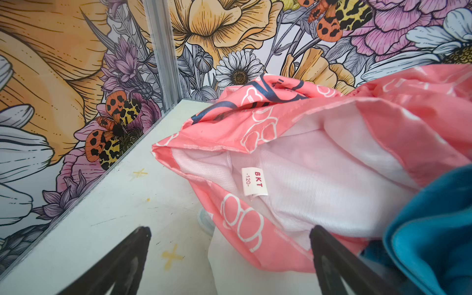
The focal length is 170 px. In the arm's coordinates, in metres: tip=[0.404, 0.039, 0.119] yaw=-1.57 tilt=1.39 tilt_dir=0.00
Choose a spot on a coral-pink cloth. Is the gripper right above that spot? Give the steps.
Coral-pink cloth: at (346, 155)
Spot straight below the gripper: (226, 294)
Error right in the image ~ 0.095 m
Error up in the image ~ 0.055 m
Image right, in the arm's axes = (cos(yaw), sin(yaw)) = (cos(-1.57), sin(-1.57)) = (0.001, -1.000)
Image up, in the arm's axes = (-sin(yaw), cos(yaw)) = (1.000, 0.001)
Move = error right * image right + error up * image up = 0.095 * (0.001, -1.000) + 0.055 * (1.000, 0.001) = (0.055, -0.095) m
Target = tip + move = (0.404, 0.039) + (0.055, -0.095) = (0.459, -0.056) m
Distance to move = sqrt(0.055**2 + (-0.095)**2) = 0.110 m
Lined up (within 0.02 m)? 0.110 >= 0.02, so no
